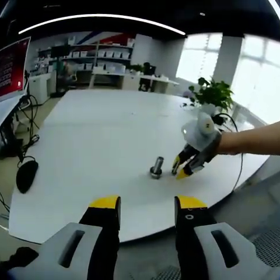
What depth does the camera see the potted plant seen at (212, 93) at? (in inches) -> Approx. 33.3 inches
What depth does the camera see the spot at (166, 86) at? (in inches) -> Approx. 119.9 inches
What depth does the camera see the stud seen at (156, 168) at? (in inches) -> Approx. 13.2 inches
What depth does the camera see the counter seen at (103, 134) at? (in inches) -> Approx. 19.1 inches
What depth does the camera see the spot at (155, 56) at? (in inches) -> Approx. 182.1 inches
